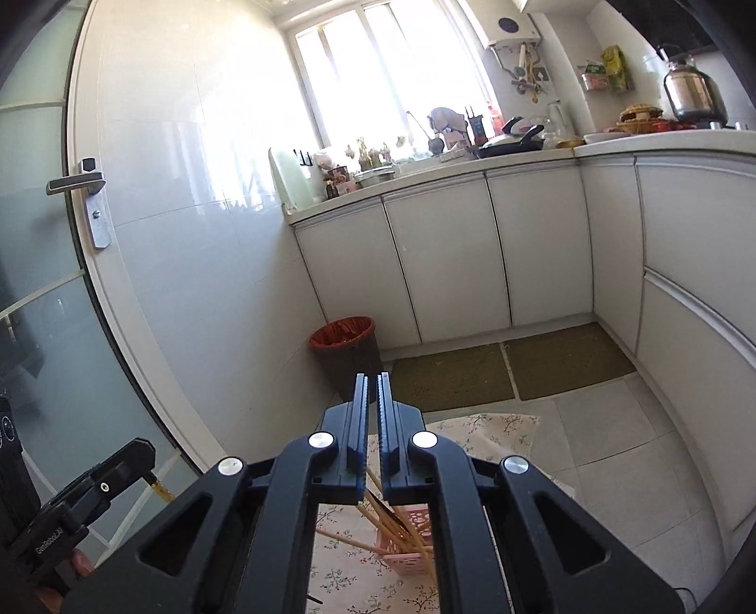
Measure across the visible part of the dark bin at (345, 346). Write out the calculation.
Actual span ≈ 22.6 cm
Edges: (322, 366), (379, 356)
Span in the image = √((379 - 322)² + (366 - 356)²) = 58 px
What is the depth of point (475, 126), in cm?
127.3
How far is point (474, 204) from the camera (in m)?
0.982
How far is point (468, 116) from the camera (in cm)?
130.0
